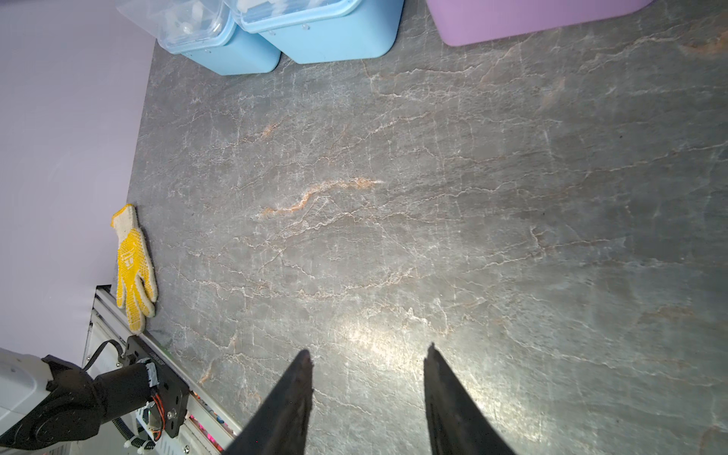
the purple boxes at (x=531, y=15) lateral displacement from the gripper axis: right by 11 cm
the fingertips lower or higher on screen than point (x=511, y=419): higher
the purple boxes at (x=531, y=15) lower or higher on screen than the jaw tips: higher
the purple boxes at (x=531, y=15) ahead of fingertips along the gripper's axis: 16 cm
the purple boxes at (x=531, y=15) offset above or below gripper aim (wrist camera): up by 13 cm
